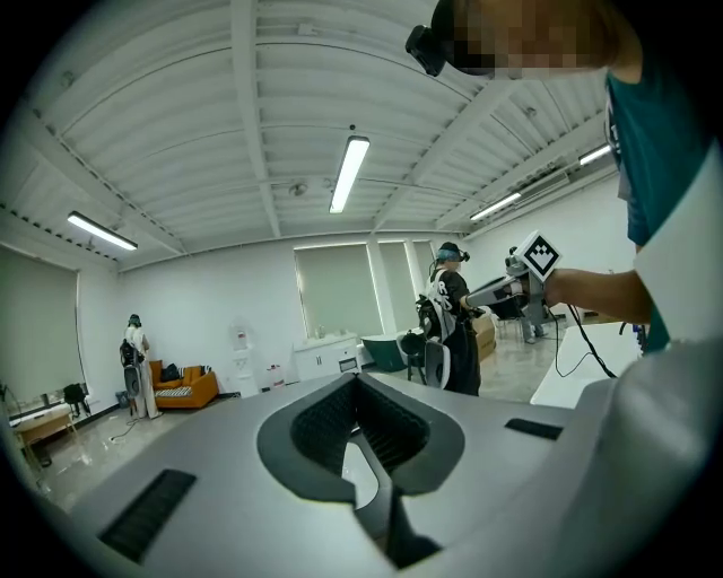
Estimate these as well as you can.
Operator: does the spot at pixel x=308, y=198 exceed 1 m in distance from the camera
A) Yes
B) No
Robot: A
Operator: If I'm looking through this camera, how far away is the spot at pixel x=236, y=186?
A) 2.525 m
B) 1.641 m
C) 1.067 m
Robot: B
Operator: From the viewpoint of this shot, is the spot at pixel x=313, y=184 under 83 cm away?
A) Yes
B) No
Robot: B
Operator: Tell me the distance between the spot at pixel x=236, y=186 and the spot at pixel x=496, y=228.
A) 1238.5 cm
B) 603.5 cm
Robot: B
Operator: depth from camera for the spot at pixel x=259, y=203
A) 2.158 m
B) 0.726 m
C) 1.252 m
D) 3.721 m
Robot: A
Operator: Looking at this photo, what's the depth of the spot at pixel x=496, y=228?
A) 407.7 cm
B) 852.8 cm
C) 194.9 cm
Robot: A
